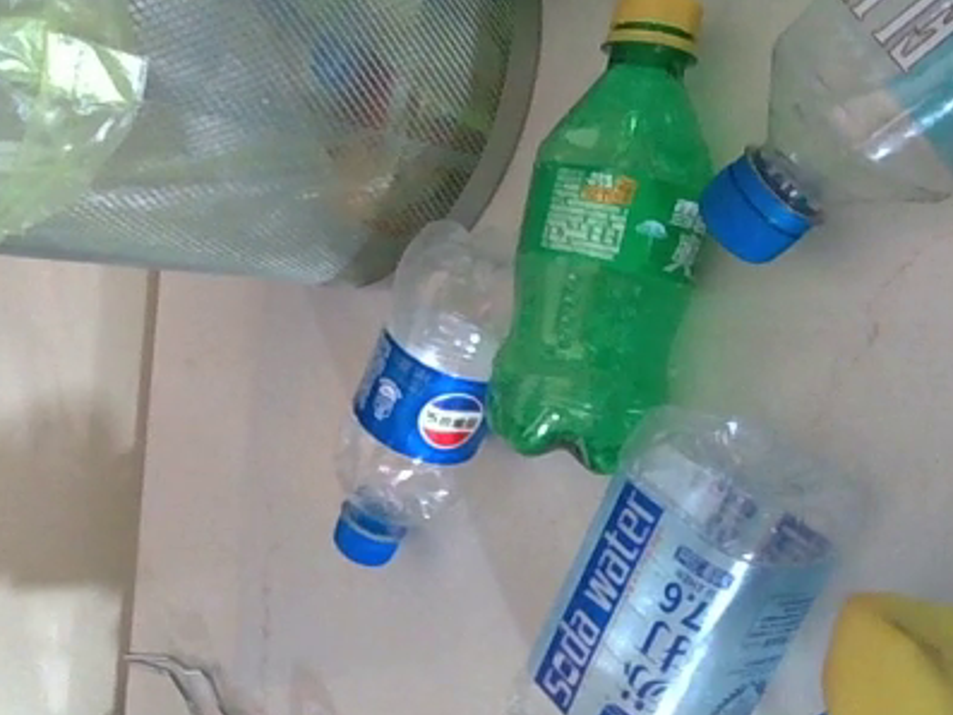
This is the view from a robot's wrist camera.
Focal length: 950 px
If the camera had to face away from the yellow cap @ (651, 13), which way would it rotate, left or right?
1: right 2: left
2
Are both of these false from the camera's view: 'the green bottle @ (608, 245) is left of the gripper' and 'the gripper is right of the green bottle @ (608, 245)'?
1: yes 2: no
1
